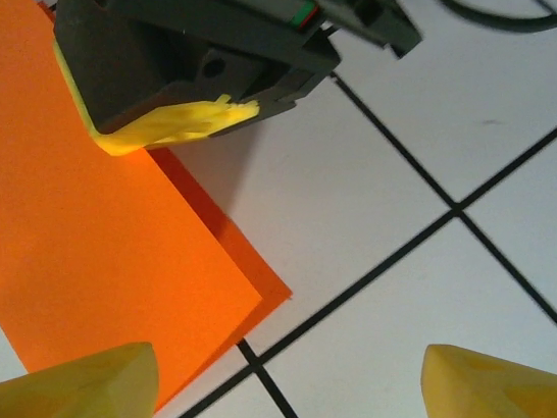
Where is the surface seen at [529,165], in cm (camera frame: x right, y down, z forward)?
(10.4, -1.8, 16.5)

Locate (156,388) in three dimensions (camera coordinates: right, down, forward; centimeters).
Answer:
(-2.9, 4.2, 9.4)

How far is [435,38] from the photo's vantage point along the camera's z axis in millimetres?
186

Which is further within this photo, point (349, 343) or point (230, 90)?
point (349, 343)

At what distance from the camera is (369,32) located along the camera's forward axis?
110 mm

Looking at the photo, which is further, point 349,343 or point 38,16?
point 38,16

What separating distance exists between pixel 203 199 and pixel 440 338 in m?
0.108

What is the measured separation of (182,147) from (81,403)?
129mm

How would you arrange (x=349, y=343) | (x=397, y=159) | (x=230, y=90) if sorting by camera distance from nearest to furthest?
(x=230, y=90) < (x=349, y=343) < (x=397, y=159)

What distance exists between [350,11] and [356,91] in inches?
3.24

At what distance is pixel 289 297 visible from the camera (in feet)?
0.513

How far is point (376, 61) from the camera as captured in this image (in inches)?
7.27

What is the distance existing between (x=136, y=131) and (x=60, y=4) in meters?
0.040

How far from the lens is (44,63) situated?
178 mm

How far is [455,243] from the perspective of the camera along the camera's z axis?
158 mm

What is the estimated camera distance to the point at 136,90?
9.7 cm

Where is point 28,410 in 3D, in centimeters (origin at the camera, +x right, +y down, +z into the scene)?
(-4.4, 3.5, 7.0)

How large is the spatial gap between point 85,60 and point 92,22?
0.011 meters

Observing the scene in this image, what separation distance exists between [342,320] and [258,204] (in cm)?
5.7

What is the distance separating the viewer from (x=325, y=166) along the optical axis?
0.562 feet

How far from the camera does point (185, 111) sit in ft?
0.352

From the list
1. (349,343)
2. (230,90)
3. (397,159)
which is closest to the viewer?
(230,90)

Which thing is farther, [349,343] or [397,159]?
[397,159]
